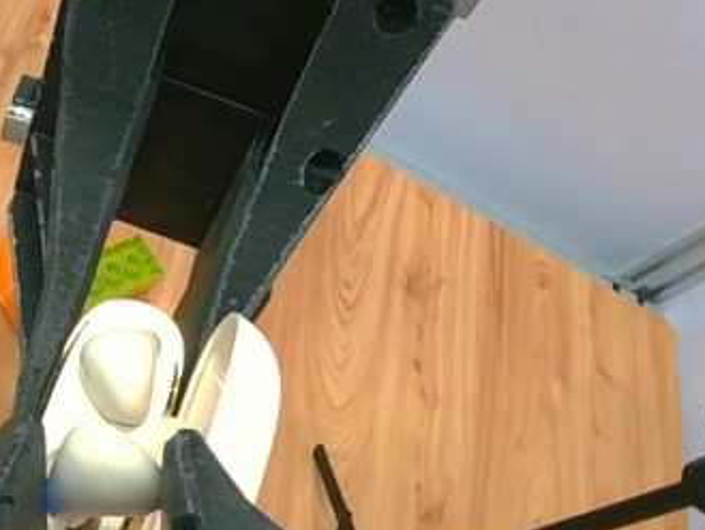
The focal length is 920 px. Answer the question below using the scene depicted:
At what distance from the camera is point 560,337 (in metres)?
0.82

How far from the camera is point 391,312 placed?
0.72 m

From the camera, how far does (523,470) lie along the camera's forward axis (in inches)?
28.24

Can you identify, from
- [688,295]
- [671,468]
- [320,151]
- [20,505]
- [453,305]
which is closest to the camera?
[20,505]

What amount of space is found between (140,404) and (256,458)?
0.075 ft

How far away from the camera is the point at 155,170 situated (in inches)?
8.50

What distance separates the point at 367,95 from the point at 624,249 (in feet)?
2.63

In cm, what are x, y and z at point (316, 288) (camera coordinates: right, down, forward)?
(-2.9, 1.8, 68.5)

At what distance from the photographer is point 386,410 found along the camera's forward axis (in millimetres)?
668

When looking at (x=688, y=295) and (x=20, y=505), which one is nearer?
(x=20, y=505)

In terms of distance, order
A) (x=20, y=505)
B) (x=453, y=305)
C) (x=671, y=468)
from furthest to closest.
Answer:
(x=671, y=468)
(x=453, y=305)
(x=20, y=505)

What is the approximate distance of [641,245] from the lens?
94.2 centimetres

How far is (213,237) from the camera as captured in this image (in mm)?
196

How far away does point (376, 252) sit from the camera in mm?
741

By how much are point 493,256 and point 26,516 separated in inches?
28.45

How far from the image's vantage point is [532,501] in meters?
0.70

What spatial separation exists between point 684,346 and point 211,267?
788mm

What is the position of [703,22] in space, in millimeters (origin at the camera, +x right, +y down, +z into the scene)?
(247, -174, 758)

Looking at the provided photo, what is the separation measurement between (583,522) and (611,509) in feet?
0.05

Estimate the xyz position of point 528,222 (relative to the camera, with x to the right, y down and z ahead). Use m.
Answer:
(0.158, -0.039, 0.935)

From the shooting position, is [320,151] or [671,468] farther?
[671,468]

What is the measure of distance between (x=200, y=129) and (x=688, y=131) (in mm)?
697
